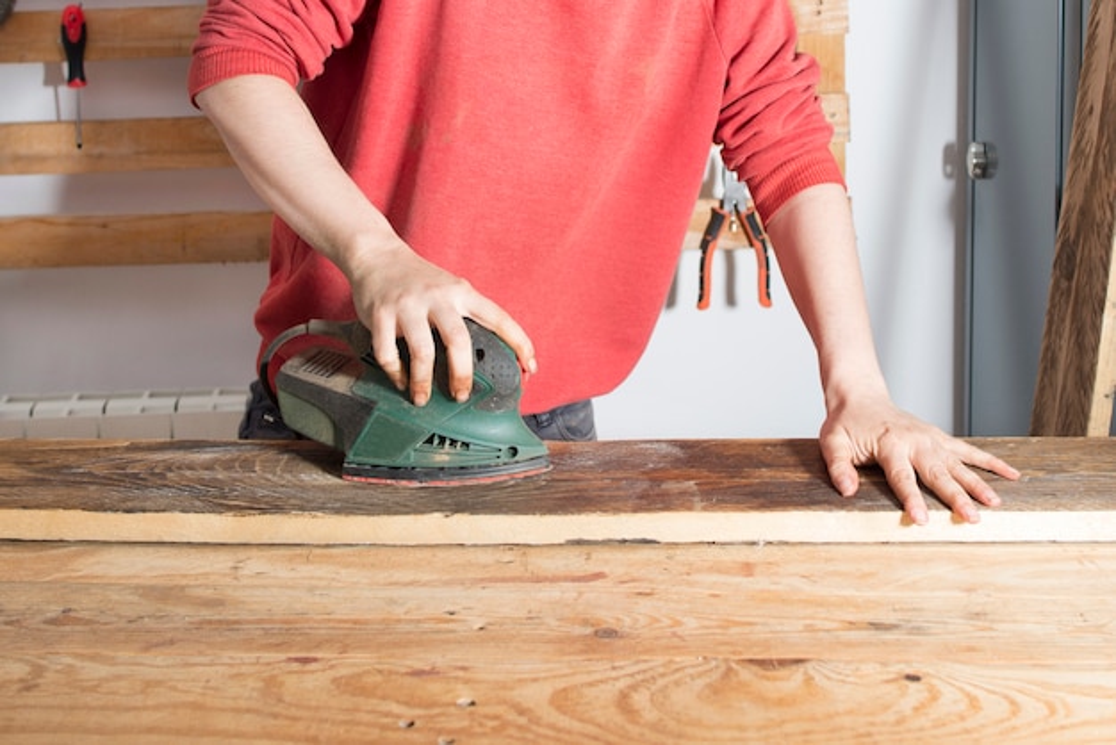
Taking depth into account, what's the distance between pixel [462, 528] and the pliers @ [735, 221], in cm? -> 111.1 cm
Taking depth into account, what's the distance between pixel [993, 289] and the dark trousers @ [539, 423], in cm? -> 97.0 cm
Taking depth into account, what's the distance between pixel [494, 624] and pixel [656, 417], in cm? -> 138.1 cm
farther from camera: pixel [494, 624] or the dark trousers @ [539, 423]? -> the dark trousers @ [539, 423]
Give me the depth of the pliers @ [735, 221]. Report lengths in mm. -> 2259 mm
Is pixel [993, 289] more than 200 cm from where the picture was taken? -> yes
